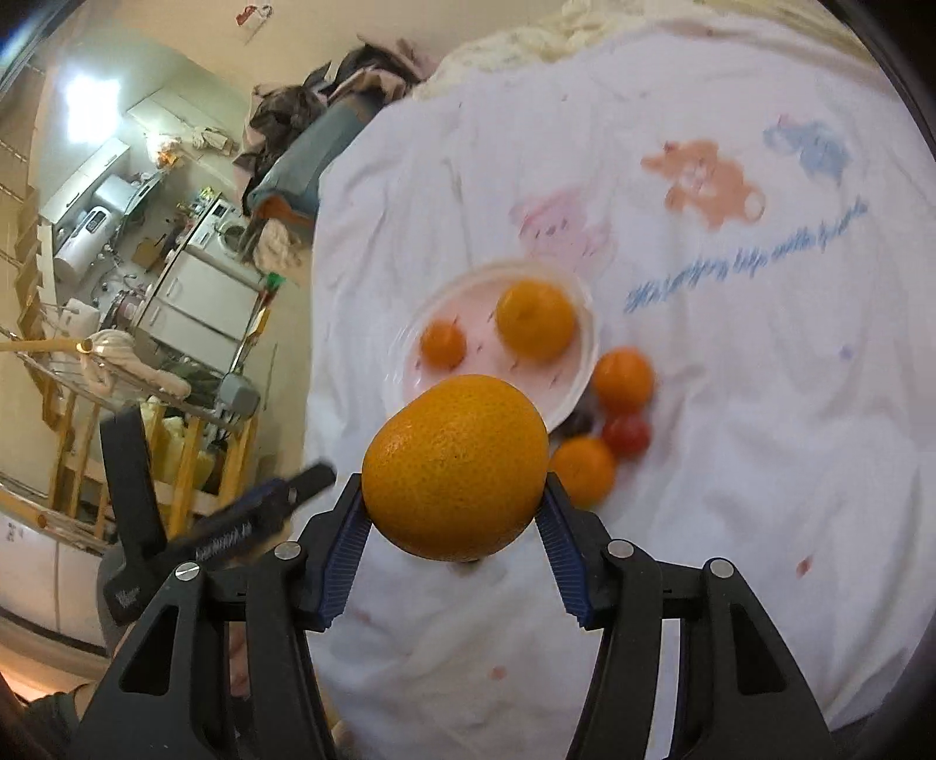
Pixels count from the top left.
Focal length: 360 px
Camera-relative depth: does the pink bear move closer or farther to get to the big orange located at column 453, row 473? Closer.
Quick one: the big orange located at column 453, row 473 wider than 130 millimetres? No.
Starting at the big orange located at column 453, row 473 in the picture, would you move down or up to reach the pink bear? Up.
